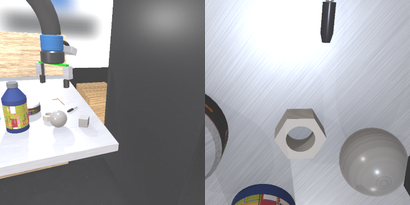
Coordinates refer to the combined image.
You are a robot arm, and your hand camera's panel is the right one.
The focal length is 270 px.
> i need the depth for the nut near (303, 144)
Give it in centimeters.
23.9 centimeters.
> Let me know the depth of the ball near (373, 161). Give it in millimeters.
201 millimeters.
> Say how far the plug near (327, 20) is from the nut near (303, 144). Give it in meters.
0.108 meters.
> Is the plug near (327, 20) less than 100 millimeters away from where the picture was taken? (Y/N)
N.
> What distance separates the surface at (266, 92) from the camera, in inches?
9.0 inches.
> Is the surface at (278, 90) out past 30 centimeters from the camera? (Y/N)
N.
